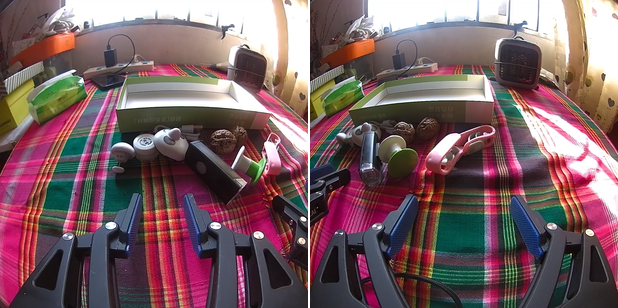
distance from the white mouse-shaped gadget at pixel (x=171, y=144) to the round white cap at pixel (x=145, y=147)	2.6 centimeters
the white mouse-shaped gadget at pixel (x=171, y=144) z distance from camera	14.8 centimeters
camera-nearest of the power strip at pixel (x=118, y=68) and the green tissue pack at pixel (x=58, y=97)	the green tissue pack
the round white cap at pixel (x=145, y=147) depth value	15.0 centimeters
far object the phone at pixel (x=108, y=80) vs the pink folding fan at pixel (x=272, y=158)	the phone
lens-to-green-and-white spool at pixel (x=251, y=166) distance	12.1 centimeters
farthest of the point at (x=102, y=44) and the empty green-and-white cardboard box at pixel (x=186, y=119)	the point at (x=102, y=44)
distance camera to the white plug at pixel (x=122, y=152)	14.6 centimeters
